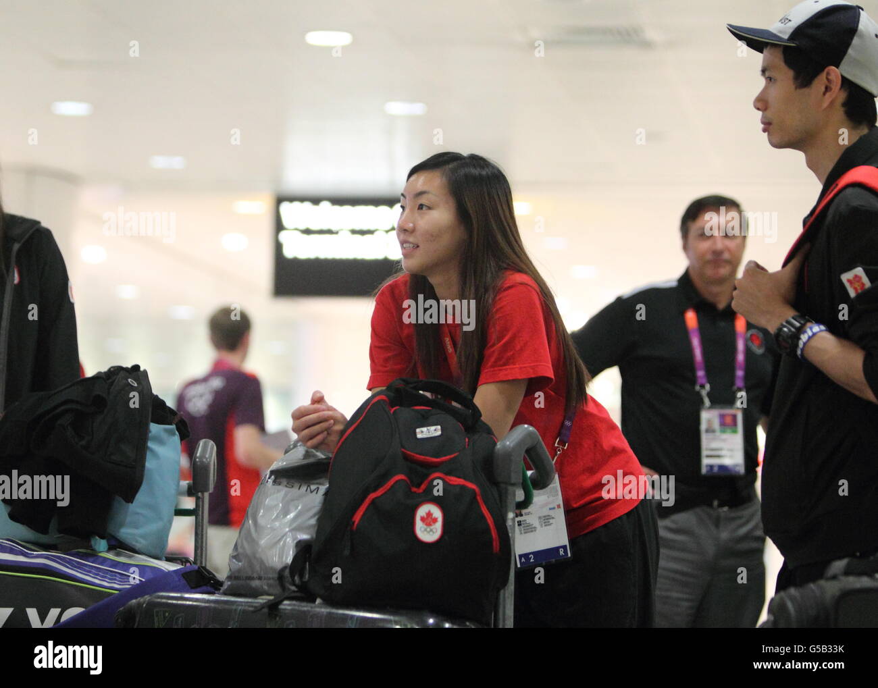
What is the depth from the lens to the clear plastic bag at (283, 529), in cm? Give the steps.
Edges: (309, 448), (249, 597)
Physical size across the line of sight ≈ 28.7 cm
Size in pixels = √((309 - 249)² + (597 - 448)²) = 161 px
Focal length ≈ 990 px
Depth = focal length · physical size / size in pixels = 990 · 28.7 / 161 = 176.5 cm
